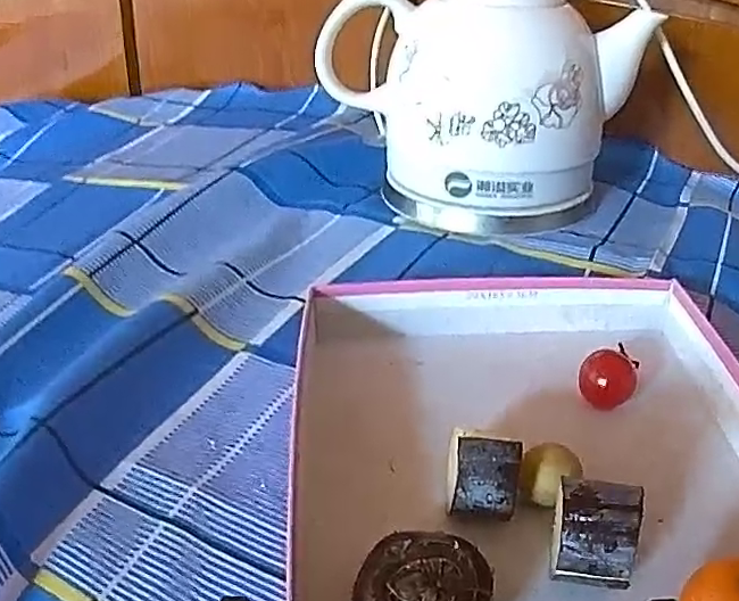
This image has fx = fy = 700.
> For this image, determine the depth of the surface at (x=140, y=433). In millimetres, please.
Approximately 292 millimetres.
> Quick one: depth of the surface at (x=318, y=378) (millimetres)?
I'd say 306 millimetres.
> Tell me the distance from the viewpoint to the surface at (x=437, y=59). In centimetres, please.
About 41.9 centimetres.
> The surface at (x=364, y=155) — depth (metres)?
About 0.548 metres from the camera.
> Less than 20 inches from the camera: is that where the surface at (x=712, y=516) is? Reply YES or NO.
YES
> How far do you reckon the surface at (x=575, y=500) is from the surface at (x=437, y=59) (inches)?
My estimate is 12.0 inches.
